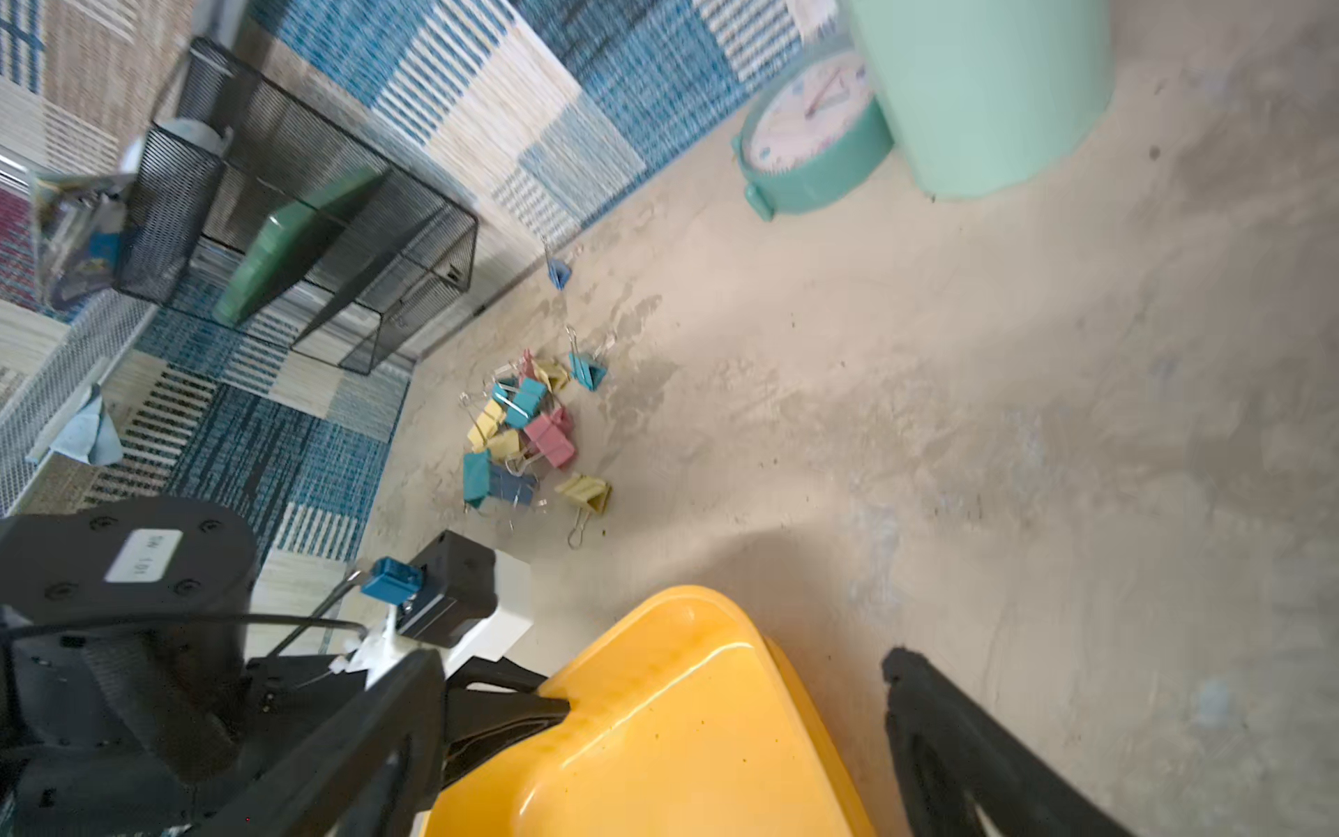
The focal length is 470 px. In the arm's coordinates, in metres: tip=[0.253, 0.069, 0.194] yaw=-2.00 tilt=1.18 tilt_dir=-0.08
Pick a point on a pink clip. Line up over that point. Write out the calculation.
Pink clip: pixel (541, 431)
Going straight down, the gripper lands at: (922, 724)
Offset right in the image ≈ -0.278 m
Offset up in the image ≈ 0.236 m
Image right, in the arm's axes = (cos(yaw), sin(yaw)) = (cos(-2.00), sin(-2.00)) = (-0.416, -0.909)
Image up, in the arm's axes = (-sin(yaw), cos(yaw)) = (0.909, -0.416)
Move = offset right × image right + offset up × image up = -0.278 × (-0.416, -0.909) + 0.236 × (0.909, -0.416) = (0.330, 0.155) m
New position = tip + move = (0.253, 0.069) + (0.330, 0.155) = (0.583, 0.224) m
Distance to move = √(0.330² + 0.155²) = 0.365 m
Already lined up (within 0.02 m)? 0.365 ≥ 0.02, so no
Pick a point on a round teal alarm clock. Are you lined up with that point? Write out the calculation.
Round teal alarm clock: pixel (811, 144)
Going straight down, the gripper lands at: (922, 724)
Offset right in the image ≈ 0.033 m, after correcting for the viewing angle (in raw pixels, the point is left of the landing spot)
Offset up in the image ≈ 0.341 m
Image right, in the arm's axes = (cos(yaw), sin(yaw)) = (cos(-2.00), sin(-2.00)) = (-0.416, -0.909)
Image up, in the arm's axes = (-sin(yaw), cos(yaw)) = (0.909, -0.416)
Move = offset right × image right + offset up × image up = 0.033 × (-0.416, -0.909) + 0.341 × (0.909, -0.416) = (0.296, -0.172) m
New position = tip + move = (0.253, 0.069) + (0.296, -0.172) = (0.549, -0.103) m
Distance to move = √(0.296² + (-0.172)²) = 0.342 m
Lined up (within 0.02 m)? 0.342 ≥ 0.02, so no
